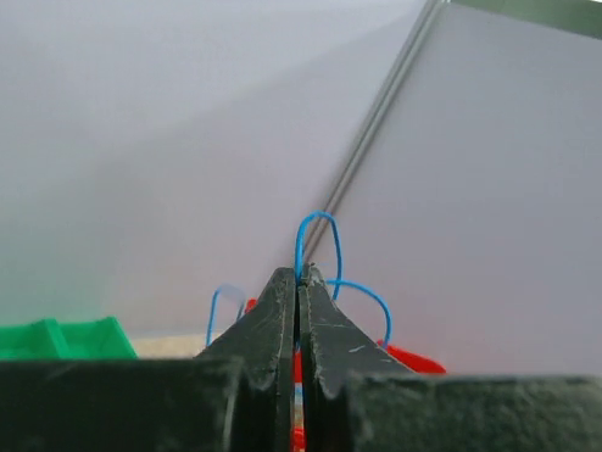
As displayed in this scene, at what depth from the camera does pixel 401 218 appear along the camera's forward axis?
1090mm

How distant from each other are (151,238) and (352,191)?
1.653ft

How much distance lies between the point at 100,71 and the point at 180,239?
0.382 m

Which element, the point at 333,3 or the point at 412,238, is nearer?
the point at 333,3

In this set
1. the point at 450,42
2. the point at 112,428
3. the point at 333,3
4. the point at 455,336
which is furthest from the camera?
the point at 450,42

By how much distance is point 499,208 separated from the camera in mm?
948

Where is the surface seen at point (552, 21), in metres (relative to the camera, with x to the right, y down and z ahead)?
(1.416, -1.152, 2.644)

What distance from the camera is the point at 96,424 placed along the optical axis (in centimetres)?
3.2

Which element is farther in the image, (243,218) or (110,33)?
(243,218)

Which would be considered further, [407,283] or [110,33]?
[407,283]

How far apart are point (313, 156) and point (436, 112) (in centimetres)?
29.2

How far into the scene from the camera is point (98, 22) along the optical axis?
0.671 m

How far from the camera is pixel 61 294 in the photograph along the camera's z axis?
0.864m

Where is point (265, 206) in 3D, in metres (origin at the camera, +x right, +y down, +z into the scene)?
(-0.082, -0.045, 1.092)

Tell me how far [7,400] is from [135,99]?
805 mm

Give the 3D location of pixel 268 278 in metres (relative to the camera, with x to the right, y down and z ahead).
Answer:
(-0.084, 0.135, 1.237)

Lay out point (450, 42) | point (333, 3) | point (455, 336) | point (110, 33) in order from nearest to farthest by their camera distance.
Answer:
point (110, 33), point (333, 3), point (455, 336), point (450, 42)

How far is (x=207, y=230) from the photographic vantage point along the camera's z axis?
1.018m

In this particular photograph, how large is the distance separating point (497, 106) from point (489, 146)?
0.084 m

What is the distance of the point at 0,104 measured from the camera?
25.48 inches

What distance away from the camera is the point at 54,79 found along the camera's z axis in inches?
26.54

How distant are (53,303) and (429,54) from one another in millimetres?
944

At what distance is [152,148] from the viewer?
0.832 m
